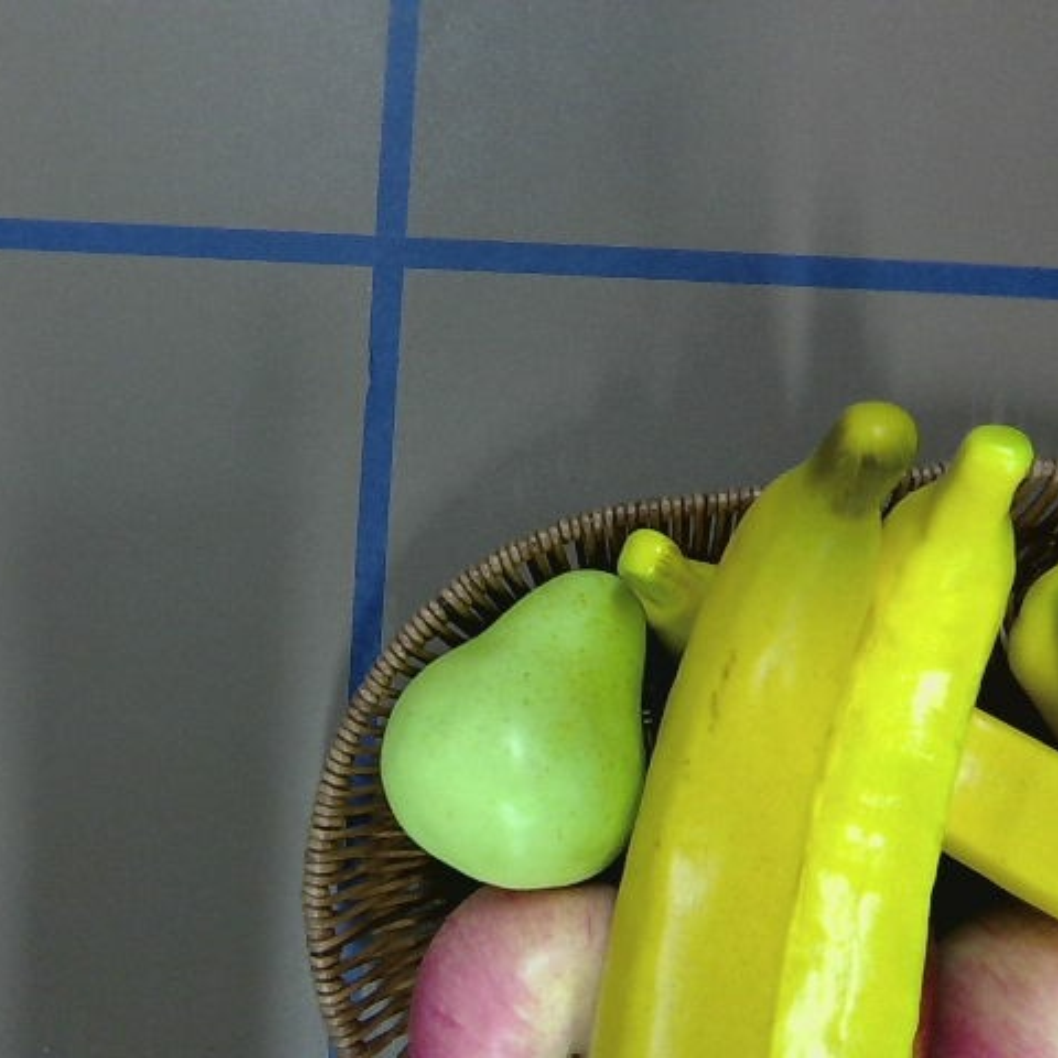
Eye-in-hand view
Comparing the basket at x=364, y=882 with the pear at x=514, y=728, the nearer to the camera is the pear.
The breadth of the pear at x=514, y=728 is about 68 mm.
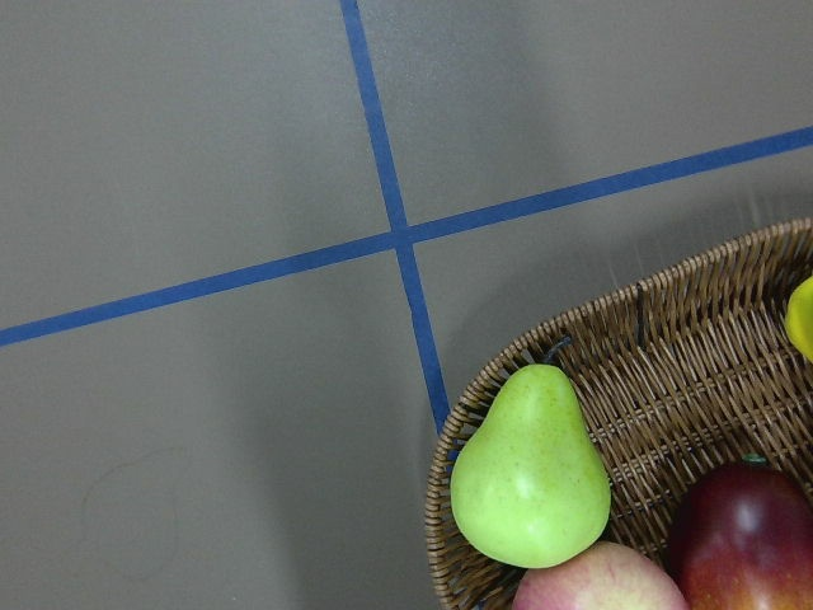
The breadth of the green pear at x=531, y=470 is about 70 mm.
